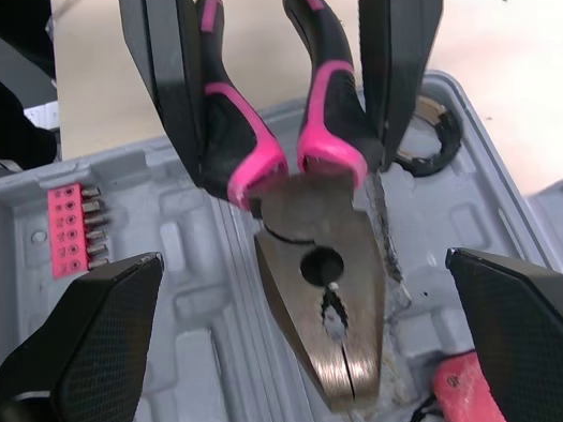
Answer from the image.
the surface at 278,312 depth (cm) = 9.6
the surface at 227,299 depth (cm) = 18.8
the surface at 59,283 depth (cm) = 19.1
